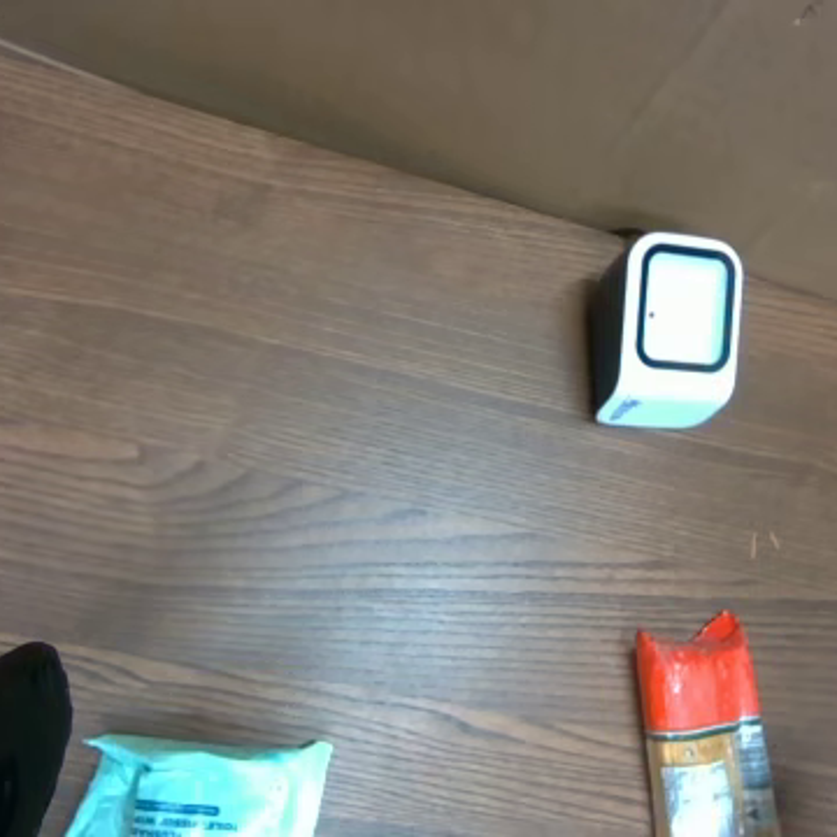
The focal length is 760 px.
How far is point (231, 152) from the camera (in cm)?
55.3
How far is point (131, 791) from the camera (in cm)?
40.4
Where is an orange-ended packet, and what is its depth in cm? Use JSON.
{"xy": [696, 675], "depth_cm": 50.5}
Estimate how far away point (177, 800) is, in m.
0.40
